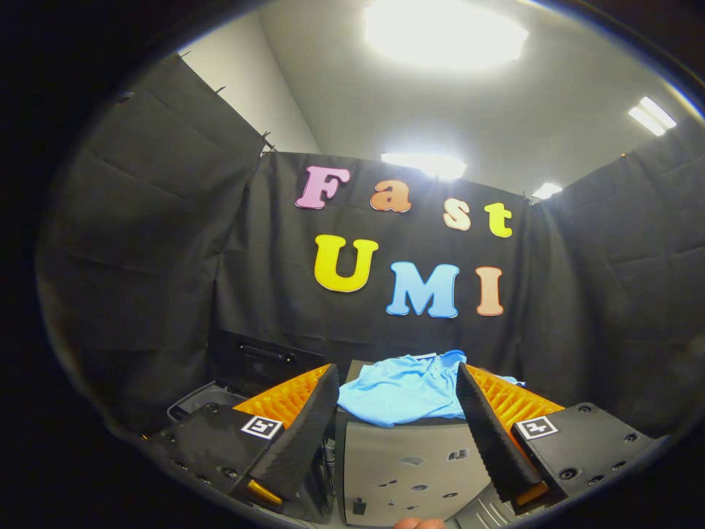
Less than 20 inches from the camera: is that where the blue garment at 400,390 is? Reply YES or NO.
Answer: YES
Estimate how far from the lens the dark case at 266,361 is. Roughly is fine.
Answer: Depth: 23 inches.
Quick check: how far is the dark case at 266,361 from the blue garment at 400,390? Roughly is fine.
Answer: Just about 16 inches.
how much behind point 485,442 is point 402,350
Roughly is fine.
Answer: Looks like 39 inches.
